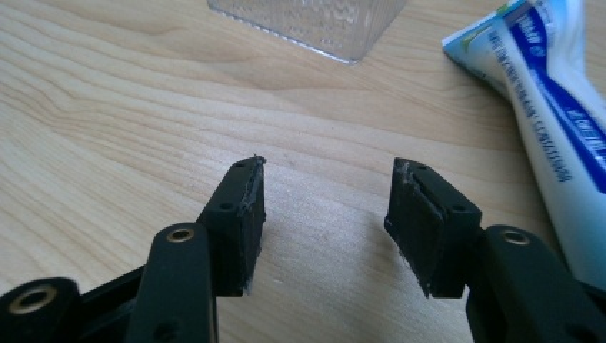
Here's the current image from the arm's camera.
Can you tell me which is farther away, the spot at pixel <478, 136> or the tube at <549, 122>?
the spot at pixel <478, 136>

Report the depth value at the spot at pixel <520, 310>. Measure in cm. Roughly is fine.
roughly 5cm

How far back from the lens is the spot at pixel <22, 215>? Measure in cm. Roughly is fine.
roughly 11cm

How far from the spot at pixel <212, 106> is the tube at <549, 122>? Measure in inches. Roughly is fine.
roughly 5in

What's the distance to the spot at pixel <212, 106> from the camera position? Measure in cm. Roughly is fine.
roughly 14cm

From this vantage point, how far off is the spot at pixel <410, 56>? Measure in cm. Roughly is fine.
roughly 16cm

